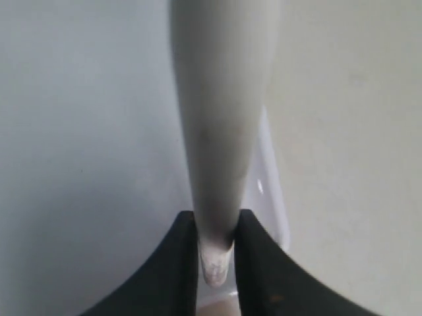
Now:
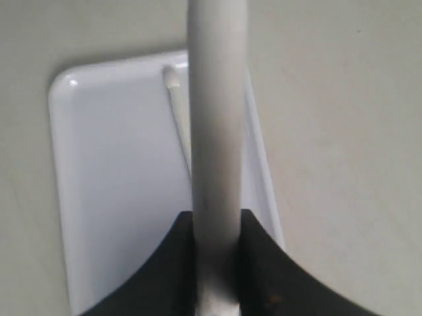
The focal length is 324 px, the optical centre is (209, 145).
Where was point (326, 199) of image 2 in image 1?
[331, 159]
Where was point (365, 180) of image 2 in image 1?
[383, 137]
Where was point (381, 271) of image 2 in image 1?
[373, 249]
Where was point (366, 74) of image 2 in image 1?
out of view
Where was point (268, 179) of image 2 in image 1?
[260, 128]
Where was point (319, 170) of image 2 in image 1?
[330, 119]
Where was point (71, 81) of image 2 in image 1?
out of view
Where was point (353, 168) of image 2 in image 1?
[372, 120]
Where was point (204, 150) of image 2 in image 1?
moved
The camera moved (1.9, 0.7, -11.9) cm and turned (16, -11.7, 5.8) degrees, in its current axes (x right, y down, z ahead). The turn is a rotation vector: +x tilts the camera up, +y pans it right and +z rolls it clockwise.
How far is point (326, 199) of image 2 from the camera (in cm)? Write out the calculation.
In image 1: (331, 159)
Lens distortion: small
Without the rotation = (331, 159) rotated by (-16, 11.7, -5.8) degrees = (429, 242)
Shift in x = 429 − 326 = 103 px
Pixels from centre = 429 − 209 = 220 px
Depth = (focal length × move right − pixels from centre × move ahead) / shift = (324 × 1.9 − 220 × (-11.9)) / 103 = (615.6 − (-2618)) / 103 = 3233.6 / 103 = 31.4 cm
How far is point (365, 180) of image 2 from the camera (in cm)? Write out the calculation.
In image 1: (383, 137)
Lens distortion: small
Without the rotation = (383, 137) rotated by (-16, 11.7, -5.8) degrees = (490, 210)
Shift in x = 490 − 365 = 125 px
Pixels from centre = 490 − 209 = 281 px
Depth = (focal length × move right − pixels from centre × move ahead) / shift = (324 × 1.9 − 281 × (-11.9)) / 125 = (615.6 − (-3343.9)) / 125 = 3959.5 / 125 = 31.7 cm
